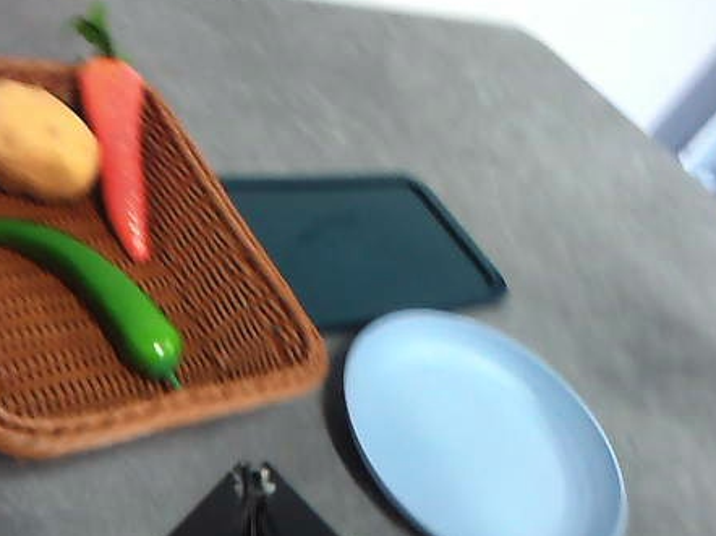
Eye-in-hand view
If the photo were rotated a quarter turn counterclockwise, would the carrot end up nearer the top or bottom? bottom
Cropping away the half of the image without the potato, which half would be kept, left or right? left
